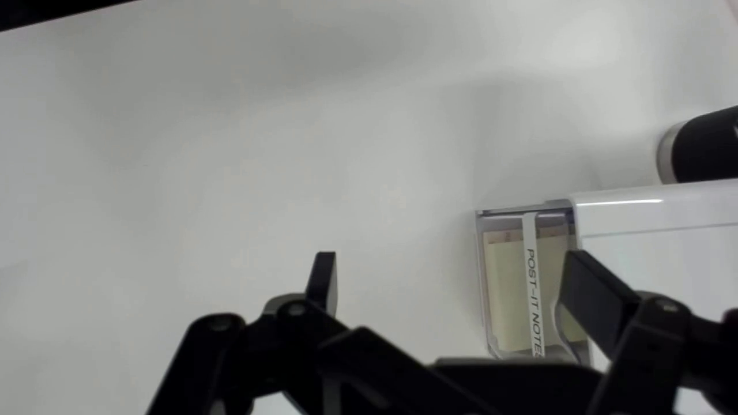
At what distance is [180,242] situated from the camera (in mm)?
308

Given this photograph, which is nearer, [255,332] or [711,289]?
[255,332]

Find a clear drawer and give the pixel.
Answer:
(485, 277)

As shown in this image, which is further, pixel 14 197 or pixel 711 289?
pixel 14 197

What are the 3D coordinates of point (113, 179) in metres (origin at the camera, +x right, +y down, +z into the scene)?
(-0.187, -0.022, 0.307)

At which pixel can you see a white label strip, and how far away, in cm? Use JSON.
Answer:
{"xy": [531, 271], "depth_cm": 22.5}

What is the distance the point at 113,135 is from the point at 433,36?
25.4cm

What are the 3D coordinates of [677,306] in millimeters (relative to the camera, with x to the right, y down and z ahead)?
(84, 26, 116)

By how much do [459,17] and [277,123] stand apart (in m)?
0.170

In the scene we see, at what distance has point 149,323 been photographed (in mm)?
304

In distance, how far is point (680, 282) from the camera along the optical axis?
0.650ft

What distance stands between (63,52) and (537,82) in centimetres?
36.1

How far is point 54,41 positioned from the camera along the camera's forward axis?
1.008 ft

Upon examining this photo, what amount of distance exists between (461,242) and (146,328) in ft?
0.792

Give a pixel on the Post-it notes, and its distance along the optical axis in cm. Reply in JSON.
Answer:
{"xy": [508, 293], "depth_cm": 28.6}

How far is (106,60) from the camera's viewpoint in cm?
31.1

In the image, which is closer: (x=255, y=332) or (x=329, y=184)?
(x=255, y=332)

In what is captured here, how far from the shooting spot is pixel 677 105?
0.358 meters

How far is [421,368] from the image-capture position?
0.283 feet

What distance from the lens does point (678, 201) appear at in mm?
199
